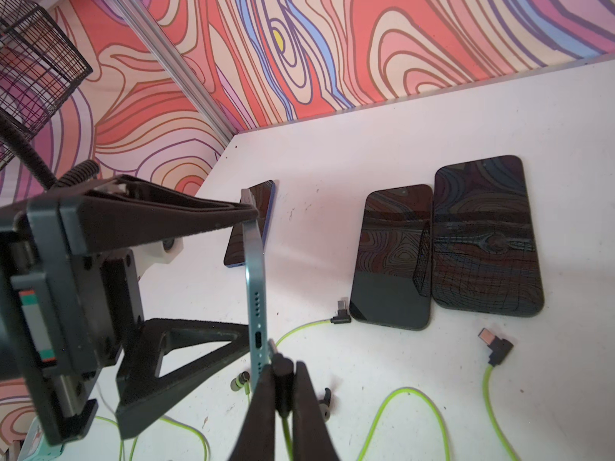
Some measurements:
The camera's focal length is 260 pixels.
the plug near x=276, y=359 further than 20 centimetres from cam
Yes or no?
no

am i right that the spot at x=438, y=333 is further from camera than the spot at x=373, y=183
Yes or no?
no

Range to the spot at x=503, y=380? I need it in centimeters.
approximately 19.4 centimetres

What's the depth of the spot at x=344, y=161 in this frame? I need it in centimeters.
approximately 39.8 centimetres

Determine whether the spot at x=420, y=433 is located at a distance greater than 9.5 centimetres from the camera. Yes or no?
yes

